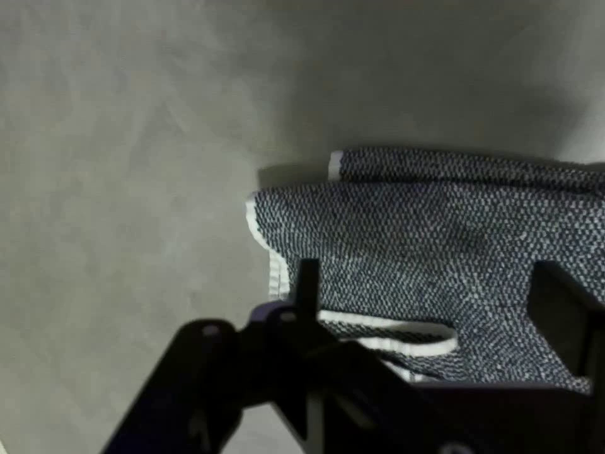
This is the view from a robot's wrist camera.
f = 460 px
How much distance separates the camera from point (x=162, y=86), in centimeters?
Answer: 35.8 cm
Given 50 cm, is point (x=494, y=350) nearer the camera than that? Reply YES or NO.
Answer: YES
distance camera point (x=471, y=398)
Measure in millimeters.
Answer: 90 mm
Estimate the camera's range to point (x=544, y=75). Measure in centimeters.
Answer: 23.6 cm
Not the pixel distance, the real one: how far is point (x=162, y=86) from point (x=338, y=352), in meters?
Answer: 0.313 m
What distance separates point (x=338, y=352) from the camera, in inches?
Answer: 3.8 in
